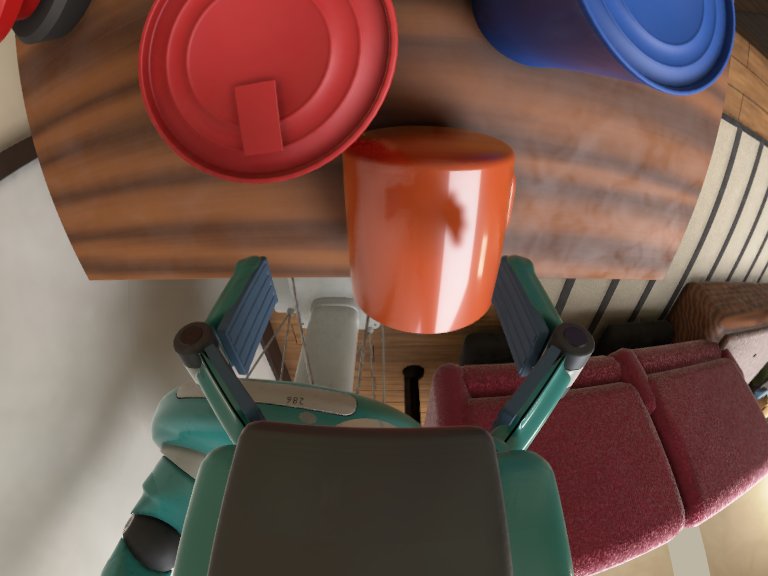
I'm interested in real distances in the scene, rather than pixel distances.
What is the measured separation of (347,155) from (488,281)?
0.342ft

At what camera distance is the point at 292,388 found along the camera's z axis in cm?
40.5

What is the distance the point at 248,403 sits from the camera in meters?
0.07

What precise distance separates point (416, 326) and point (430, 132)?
11.6 centimetres

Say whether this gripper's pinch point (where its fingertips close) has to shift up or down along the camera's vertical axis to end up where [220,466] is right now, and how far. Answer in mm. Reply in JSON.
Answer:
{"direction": "down", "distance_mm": 37}

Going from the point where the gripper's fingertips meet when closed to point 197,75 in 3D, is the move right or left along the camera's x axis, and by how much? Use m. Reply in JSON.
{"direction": "left", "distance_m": 0.060}

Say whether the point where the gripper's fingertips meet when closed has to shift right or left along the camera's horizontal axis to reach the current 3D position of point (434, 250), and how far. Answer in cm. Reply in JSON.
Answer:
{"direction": "right", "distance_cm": 2.4}

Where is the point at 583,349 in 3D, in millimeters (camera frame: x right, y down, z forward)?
(61, 19, 85)

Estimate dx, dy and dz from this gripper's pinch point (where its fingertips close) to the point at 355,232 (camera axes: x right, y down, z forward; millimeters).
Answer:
(-15, -26, 38)

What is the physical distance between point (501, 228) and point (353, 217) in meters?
0.08

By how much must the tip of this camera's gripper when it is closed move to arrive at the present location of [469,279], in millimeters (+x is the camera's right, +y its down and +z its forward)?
(46, 0, 33)

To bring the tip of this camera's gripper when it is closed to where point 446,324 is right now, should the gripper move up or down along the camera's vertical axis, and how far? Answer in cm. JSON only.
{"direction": "down", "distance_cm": 2.5}

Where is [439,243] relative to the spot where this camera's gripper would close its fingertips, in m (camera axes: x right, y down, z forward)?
(0.026, -0.017, 0.016)

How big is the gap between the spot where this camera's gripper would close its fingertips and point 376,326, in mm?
1000

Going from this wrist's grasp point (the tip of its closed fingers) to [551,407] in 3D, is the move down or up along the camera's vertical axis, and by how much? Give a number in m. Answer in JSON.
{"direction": "down", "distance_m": 0.039}

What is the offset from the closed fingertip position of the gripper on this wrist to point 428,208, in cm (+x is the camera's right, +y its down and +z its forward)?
(2.0, -3.1, 0.6)

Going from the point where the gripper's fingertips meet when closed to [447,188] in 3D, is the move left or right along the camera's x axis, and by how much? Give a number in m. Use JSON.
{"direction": "right", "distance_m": 0.028}

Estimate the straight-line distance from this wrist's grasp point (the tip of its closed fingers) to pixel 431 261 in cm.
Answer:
3.3

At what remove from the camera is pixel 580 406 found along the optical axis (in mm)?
884

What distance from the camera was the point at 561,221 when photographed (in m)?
0.25
